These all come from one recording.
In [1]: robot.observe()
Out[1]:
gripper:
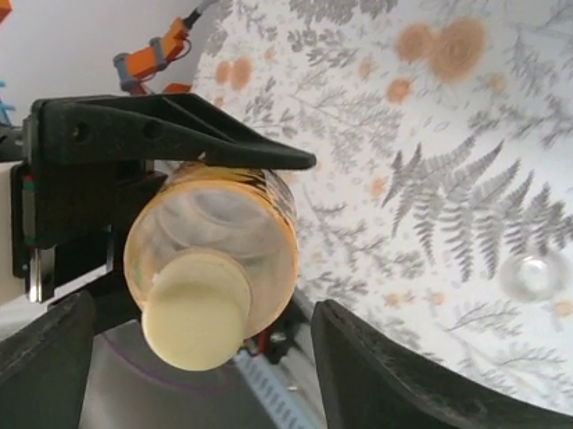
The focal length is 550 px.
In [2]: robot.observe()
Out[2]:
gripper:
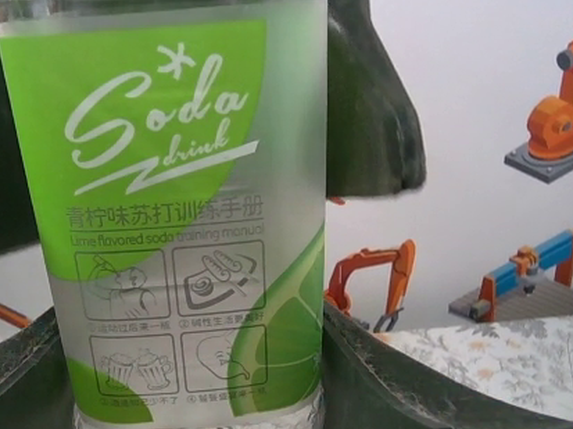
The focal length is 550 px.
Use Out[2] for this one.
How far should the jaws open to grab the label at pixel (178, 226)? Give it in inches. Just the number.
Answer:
2.0
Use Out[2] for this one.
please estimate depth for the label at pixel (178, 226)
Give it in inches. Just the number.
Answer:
3.6
